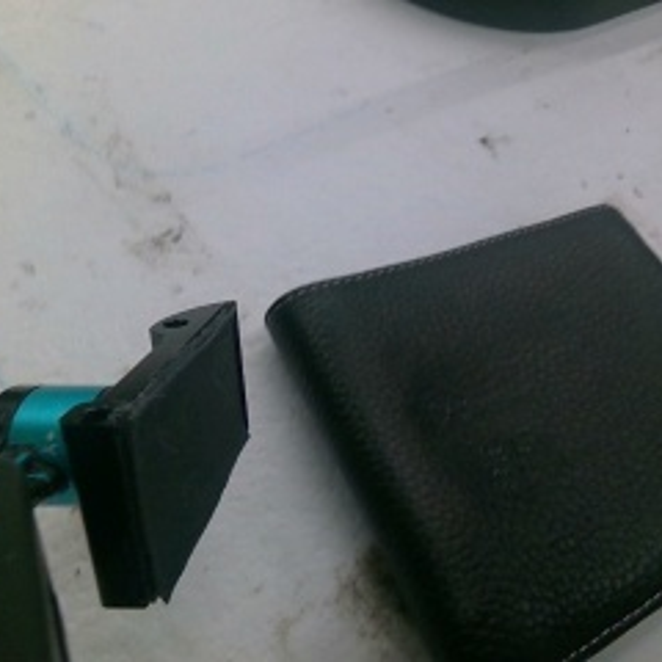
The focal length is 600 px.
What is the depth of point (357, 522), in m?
0.13
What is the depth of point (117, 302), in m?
0.15
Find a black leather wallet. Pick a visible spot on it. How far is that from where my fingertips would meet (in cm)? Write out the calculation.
Where the fingertips would meet: pixel (462, 370), depth ≈ 11.4 cm
Black leather wallet: pixel (489, 357), depth ≈ 14.5 cm
Forward = object depth − fingertip depth = 14.5 − 11.4 = 3.1 cm
Right of the fingertips ≈ 0.9 cm
Down from the fingertips ≈ -0.1 cm
Total distance = √(forward² + right² + down²) = √(3.1² + 0.9² + (-0.1)²) = 3.2 cm
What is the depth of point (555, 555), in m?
0.12
